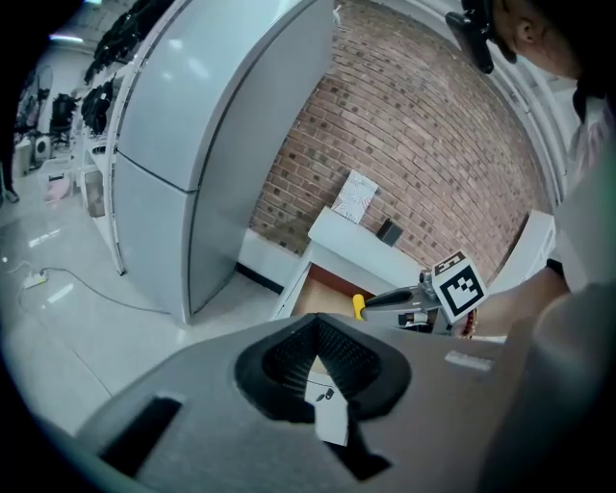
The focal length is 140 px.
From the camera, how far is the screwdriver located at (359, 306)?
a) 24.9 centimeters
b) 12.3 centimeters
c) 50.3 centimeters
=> a
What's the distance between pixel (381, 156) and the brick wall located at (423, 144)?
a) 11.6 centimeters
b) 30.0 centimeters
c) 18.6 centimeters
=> b
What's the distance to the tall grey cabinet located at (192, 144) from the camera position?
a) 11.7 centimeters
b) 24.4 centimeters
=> b
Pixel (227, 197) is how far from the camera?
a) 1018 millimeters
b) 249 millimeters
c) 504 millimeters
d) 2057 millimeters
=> c
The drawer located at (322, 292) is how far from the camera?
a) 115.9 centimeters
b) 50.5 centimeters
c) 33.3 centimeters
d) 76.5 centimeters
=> b
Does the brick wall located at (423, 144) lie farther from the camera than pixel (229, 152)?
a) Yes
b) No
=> a
